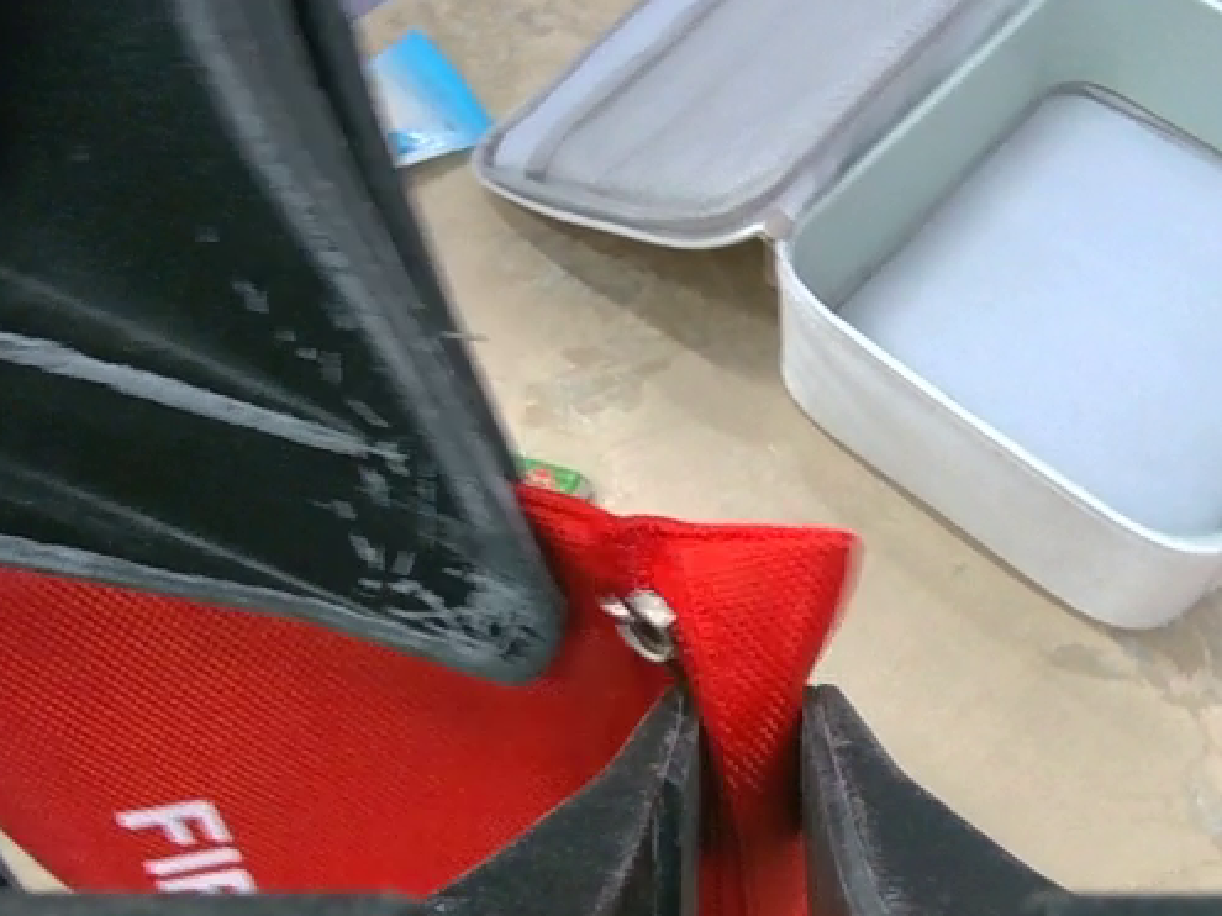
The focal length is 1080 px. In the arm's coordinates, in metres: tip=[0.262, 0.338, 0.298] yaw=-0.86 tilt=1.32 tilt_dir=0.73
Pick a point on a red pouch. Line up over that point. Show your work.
Red pouch: at (201, 749)
Going straight down, the gripper lands at: (751, 704)
Gap right in the image ≈ -0.075 m
Gap up in the image ≈ -0.006 m
Image right, in the arm's axes = (cos(yaw), sin(yaw)) = (cos(-0.86), sin(-0.86)) = (0.652, -0.758)
Image up, in the arm's axes = (-sin(yaw), cos(yaw)) = (0.758, 0.652)
Move = gap right · image right + gap up · image up = -0.075 · (0.652, -0.758) + (-0.006) · (0.758, 0.652) = (-0.053, 0.053) m
Target = tip + move = (0.262, 0.338) + (-0.053, 0.053) = (0.209, 0.391) m
Distance to move = √((-0.053)² + 0.053²) = 0.075 m
Lined up already (within 0.02 m)? 0.075 ≥ 0.02, so no
